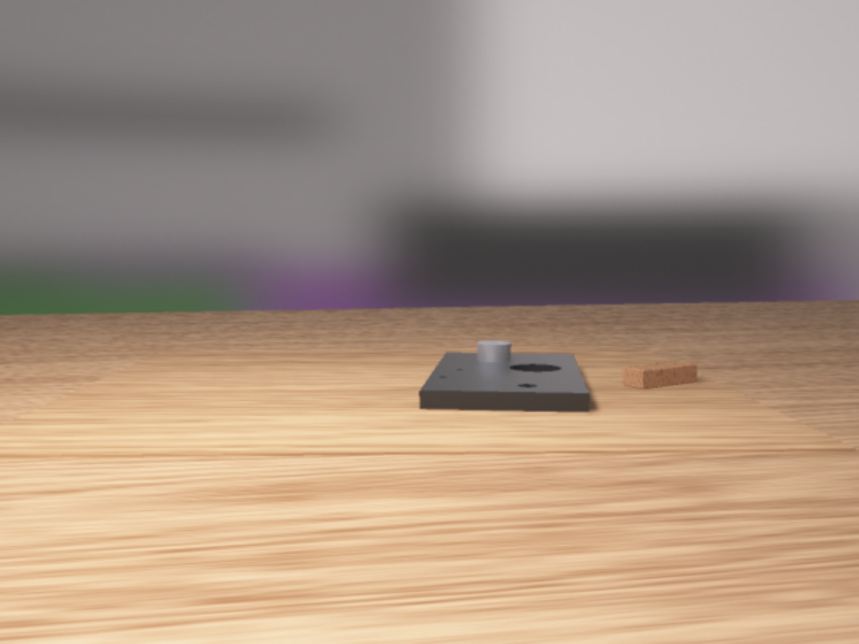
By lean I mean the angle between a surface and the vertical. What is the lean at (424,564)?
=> 90°
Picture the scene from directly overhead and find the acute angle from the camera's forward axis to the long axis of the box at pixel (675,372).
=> 59°
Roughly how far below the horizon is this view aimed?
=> 6°
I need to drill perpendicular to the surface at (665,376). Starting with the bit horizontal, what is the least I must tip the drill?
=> 1°
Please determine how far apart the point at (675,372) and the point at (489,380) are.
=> 0.14 m
